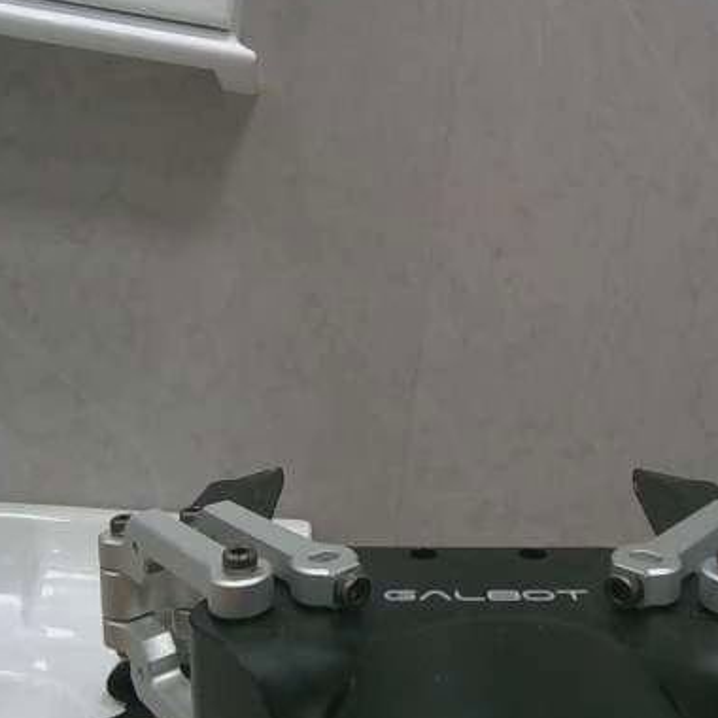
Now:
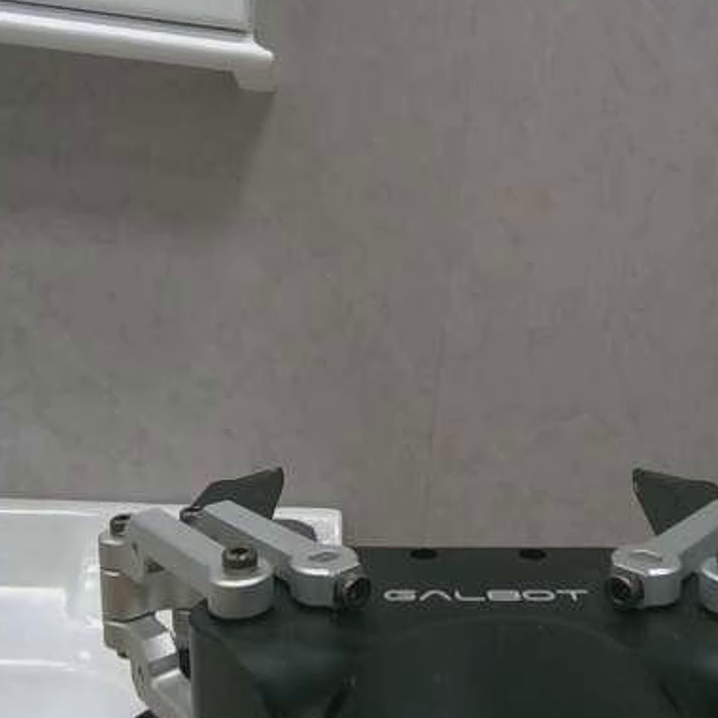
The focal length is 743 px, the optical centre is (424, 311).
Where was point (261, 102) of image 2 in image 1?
[244, 105]
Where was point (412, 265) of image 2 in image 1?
[392, 274]
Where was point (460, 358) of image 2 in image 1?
[436, 370]
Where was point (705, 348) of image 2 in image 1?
[684, 369]
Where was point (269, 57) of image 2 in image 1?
[251, 57]
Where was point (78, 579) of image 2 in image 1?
[35, 585]
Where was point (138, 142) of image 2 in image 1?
[117, 140]
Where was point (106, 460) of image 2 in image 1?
[71, 463]
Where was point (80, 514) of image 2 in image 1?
[42, 519]
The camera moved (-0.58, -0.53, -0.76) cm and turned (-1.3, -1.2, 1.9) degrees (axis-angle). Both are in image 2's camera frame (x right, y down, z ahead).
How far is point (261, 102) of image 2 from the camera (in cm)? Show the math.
Match in image 1: (244, 105)
Lens distortion: small
With the camera's turn undone = (244, 105) rotated by (1.3, 1.2, -1.9) degrees = (252, 94)
Shift in x = 252 - 261 = -9 px, too small to triangulate
Estimated depth ≈ 58.1 cm
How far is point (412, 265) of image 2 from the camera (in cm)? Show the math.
Match in image 1: (392, 274)
Lens distortion: small
With the camera's turn undone = (392, 274) rotated by (1.3, 1.2, -1.9) degrees = (406, 258)
Shift in y = 258 - 265 = -7 px, too small to triangulate
Estimated depth ≈ 62.2 cm
